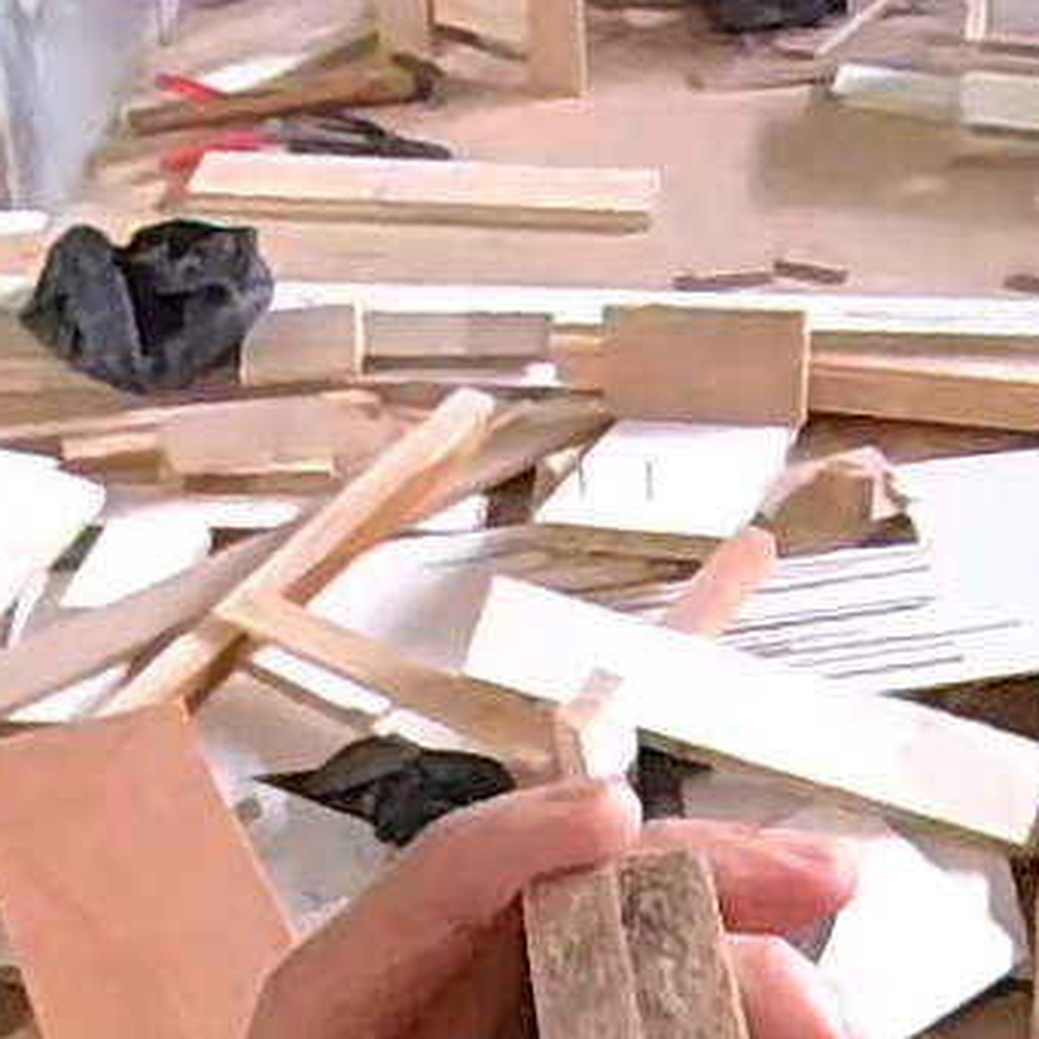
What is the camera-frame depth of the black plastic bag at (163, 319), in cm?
142.7
